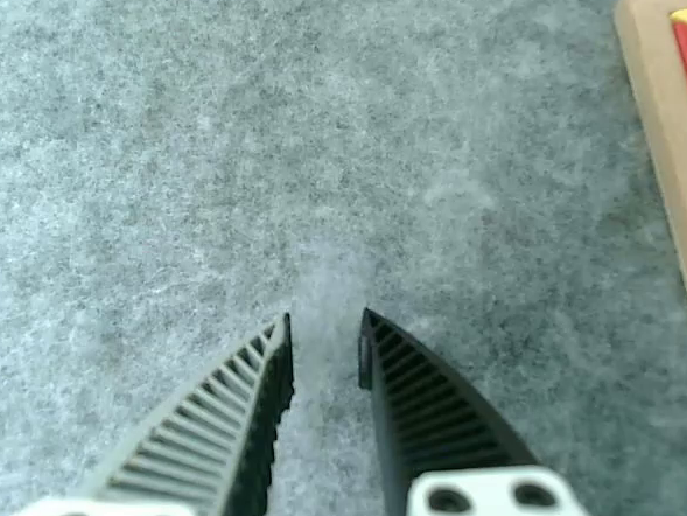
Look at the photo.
**Question:** What's the camera depth reading for pixel [156, 1]? A rough figure will do. Say it as you would aloud.
**Answer:** Eighteen centimetres.

**Question:** What is the distance between the camera and pixel [639, 262]? A rough figure will do. Say it as you would aloud.
**Answer:** Fourteen centimetres.

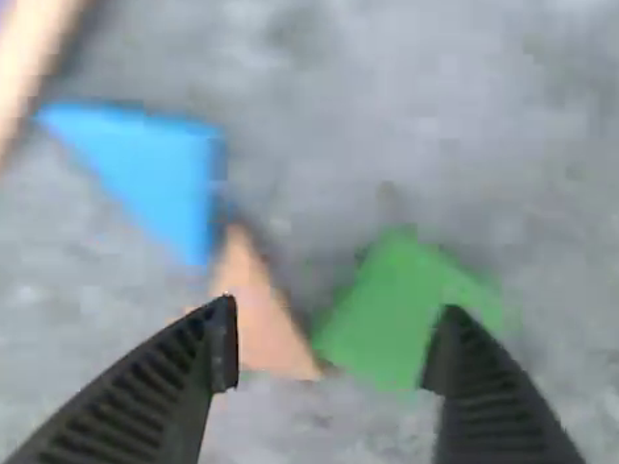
**Question:** What's the camera depth reading for the blue triangle at pixel [144, 172]? A rough figure will do. Say it as you would aloud.
**Answer:** Twelve centimetres.

**Question:** What is the distance between the camera and pixel [390, 334]? A rough figure will do. Say it as you would aloud.
**Answer:** Fourteen centimetres.

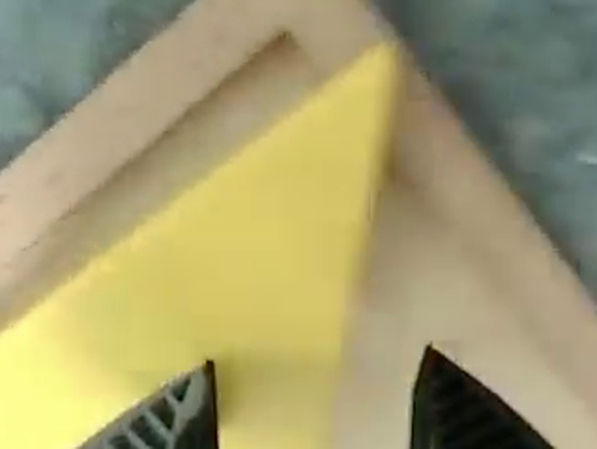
**Question:** What's the camera depth reading for the tray at pixel [14, 189]? A rough figure will do. Say it as you would aloud.
**Answer:** Twelve centimetres.

**Question:** What is the distance between the camera and the yellow triangle at pixel [219, 302]? A rough figure will do. Say it as you would aloud.
**Answer:** Twelve centimetres.

